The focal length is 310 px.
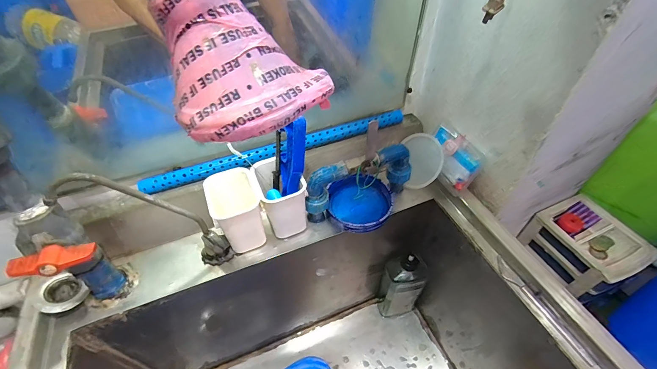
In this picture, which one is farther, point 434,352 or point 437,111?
point 434,352

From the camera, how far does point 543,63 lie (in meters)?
0.399

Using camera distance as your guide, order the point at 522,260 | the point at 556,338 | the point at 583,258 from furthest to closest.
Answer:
the point at 583,258
the point at 522,260
the point at 556,338

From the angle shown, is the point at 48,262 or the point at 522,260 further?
the point at 522,260

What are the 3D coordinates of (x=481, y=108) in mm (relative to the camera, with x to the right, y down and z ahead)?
(247, -122, 506)

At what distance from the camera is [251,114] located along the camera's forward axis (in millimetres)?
118

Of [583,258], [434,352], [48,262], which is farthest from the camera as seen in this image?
[434,352]

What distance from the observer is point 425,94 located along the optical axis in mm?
617

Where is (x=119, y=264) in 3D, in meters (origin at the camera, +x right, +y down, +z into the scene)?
(-0.342, 0.131, 0.511)

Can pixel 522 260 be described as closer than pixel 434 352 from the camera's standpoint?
Yes

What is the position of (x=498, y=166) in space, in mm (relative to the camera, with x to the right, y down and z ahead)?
(281, -30, 518)

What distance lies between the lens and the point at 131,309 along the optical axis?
466mm

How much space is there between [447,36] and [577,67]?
217 mm

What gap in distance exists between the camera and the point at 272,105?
120 mm

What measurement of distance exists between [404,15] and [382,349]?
751mm

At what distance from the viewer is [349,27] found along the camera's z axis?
1321 mm

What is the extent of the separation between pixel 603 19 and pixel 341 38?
1197 millimetres

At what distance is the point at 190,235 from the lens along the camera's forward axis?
544mm

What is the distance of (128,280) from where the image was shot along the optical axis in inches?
19.13

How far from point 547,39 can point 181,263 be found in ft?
1.995

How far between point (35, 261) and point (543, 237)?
0.831 metres

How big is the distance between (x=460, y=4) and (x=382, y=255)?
509mm

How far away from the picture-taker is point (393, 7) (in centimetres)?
64.3
